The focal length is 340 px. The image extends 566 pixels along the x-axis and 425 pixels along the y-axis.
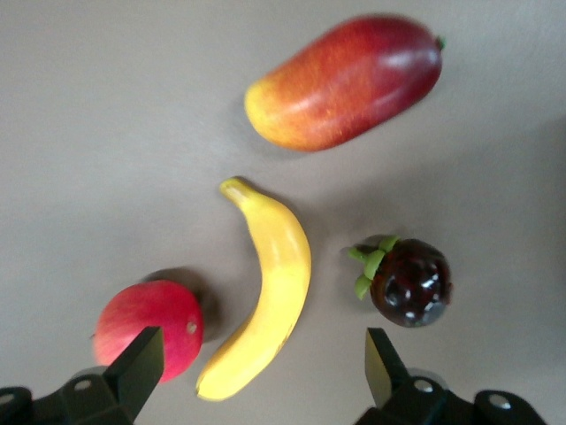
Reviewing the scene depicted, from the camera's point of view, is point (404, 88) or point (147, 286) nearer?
point (404, 88)

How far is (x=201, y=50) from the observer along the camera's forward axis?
242 millimetres

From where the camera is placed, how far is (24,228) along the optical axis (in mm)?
289

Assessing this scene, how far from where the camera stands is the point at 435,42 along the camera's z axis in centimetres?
19.7

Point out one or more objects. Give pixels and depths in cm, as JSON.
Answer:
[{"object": "smooth pinkish-red round fruit", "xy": [152, 303], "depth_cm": 24.6}]

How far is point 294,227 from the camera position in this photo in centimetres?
24.7

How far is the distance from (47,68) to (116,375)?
245 mm

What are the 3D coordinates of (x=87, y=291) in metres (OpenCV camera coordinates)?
(-0.175, 0.067, 0.301)

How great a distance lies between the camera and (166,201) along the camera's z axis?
0.274 meters

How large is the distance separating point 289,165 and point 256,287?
0.349 feet

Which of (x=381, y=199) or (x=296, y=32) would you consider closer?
(x=296, y=32)

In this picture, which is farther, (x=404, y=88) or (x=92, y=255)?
(x=92, y=255)

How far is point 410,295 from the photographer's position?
8.89 inches

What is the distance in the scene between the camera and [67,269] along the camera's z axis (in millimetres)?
297

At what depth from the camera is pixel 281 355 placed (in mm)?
306

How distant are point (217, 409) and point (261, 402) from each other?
44mm

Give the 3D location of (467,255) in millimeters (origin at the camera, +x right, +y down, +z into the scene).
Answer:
(144, 31, 270)

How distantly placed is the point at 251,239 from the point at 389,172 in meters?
0.120
